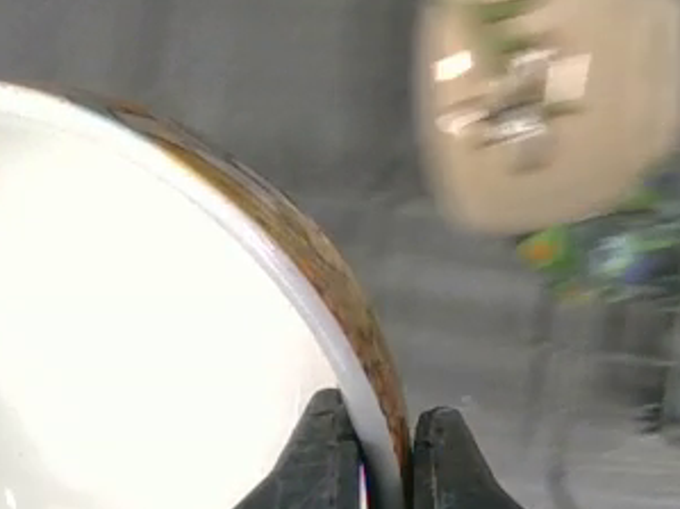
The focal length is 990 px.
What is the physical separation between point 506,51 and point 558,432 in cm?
19.8

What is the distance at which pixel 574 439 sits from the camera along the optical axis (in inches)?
16.77

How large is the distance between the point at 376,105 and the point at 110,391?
28.6 cm

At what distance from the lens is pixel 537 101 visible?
29.8cm

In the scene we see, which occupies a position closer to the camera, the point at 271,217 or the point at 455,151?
the point at 271,217

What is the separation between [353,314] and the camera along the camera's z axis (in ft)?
0.408

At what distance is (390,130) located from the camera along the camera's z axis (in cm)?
43.8

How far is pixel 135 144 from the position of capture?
4.47 inches

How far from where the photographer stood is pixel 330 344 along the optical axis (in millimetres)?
114

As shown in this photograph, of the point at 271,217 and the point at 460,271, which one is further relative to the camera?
the point at 460,271

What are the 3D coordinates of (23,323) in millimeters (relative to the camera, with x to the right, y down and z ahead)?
(-53, 12, 171)

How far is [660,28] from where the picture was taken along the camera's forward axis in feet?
0.987

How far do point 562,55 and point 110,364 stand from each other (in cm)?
17.9

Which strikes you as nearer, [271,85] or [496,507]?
[496,507]

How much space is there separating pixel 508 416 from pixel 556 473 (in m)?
0.033

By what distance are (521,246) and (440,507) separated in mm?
337

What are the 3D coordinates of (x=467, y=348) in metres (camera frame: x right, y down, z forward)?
(0.057, 0.042, 0.432)

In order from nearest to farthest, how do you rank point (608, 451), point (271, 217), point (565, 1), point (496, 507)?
point (496, 507)
point (271, 217)
point (565, 1)
point (608, 451)

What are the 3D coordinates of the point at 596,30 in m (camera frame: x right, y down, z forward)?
(0.078, -0.067, 0.294)

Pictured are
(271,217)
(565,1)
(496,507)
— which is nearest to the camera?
(496,507)

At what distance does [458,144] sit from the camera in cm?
31.1

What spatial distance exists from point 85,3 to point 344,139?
0.131 meters

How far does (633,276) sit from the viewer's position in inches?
15.96
